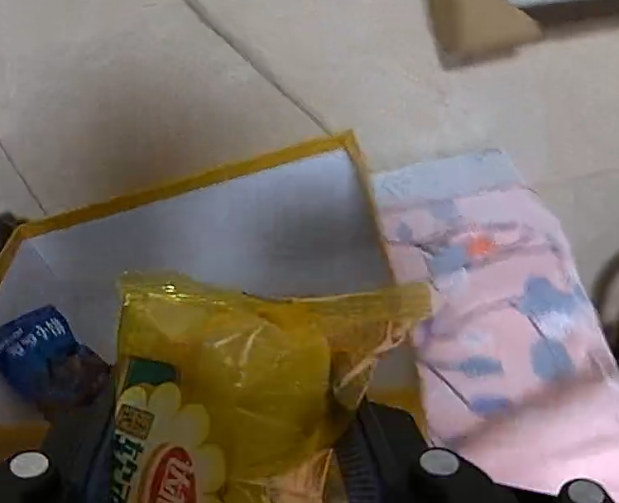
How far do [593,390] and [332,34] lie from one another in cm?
35.8

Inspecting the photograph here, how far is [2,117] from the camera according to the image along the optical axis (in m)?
0.461

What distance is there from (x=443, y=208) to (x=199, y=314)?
403mm

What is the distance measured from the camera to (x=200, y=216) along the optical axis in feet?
1.381

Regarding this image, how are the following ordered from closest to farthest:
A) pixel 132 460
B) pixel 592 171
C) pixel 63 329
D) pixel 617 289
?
pixel 132 460
pixel 63 329
pixel 592 171
pixel 617 289

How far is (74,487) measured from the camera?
69mm

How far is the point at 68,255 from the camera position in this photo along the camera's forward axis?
44.4 centimetres

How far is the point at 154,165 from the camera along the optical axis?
0.519 m

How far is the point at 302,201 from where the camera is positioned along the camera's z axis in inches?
16.34

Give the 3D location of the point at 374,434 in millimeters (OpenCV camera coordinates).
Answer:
(13, 34, 90)

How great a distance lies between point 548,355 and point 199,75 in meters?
0.383

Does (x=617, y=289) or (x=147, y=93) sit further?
(x=617, y=289)

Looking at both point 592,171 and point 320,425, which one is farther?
point 592,171

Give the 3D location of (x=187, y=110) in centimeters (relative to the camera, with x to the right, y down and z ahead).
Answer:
(-11.8, -13.9, 47.8)

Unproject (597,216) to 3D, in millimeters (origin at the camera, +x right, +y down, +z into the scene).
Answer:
(384, -43, 596)

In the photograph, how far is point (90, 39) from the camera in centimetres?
41.6

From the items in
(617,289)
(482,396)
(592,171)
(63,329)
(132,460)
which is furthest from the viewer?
(617,289)

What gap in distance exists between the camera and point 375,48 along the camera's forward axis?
1.457ft

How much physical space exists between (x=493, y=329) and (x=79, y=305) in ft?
1.278

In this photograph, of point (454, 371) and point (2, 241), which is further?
point (2, 241)

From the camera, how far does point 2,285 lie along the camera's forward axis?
0.385 meters

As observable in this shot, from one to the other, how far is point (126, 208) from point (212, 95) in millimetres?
142

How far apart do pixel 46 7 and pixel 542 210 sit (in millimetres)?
493
